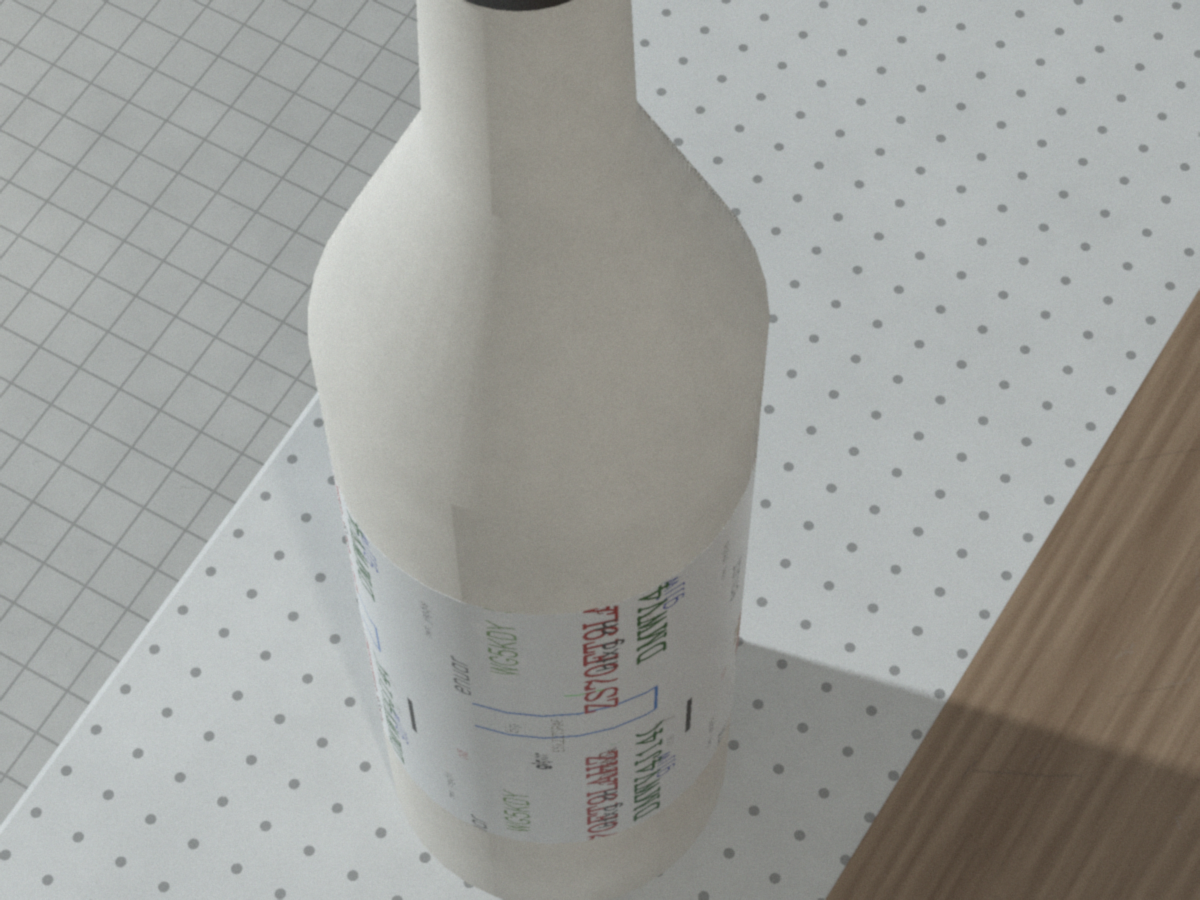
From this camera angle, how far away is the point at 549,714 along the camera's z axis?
0.49 metres

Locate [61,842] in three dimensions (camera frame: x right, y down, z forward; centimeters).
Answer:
(-11.9, 8.7, 58.9)

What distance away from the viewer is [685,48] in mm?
694

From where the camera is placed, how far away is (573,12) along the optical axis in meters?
0.35

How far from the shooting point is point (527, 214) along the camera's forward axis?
0.38 m

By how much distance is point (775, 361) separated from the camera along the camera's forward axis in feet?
2.12

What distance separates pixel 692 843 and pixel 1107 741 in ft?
0.32

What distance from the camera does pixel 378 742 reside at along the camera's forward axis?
1.969 feet

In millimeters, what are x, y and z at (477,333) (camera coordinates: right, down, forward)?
(-18, -17, 398)

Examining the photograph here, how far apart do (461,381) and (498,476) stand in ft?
0.06

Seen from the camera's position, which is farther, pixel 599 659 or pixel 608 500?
pixel 599 659

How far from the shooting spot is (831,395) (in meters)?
0.64

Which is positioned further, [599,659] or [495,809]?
[495,809]

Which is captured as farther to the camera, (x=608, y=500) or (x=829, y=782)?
(x=829, y=782)

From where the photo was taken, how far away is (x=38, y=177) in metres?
1.62

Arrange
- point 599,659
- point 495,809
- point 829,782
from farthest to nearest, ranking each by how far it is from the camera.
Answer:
point 829,782
point 495,809
point 599,659

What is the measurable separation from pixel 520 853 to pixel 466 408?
172 mm

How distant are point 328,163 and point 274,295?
9.9 cm

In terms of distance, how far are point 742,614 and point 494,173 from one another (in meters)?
0.26

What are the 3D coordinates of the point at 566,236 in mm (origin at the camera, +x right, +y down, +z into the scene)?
(-5, -31, 387)

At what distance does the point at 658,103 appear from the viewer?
68.5 centimetres

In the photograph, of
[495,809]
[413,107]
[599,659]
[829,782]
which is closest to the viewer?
[599,659]

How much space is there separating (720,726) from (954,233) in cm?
17.4
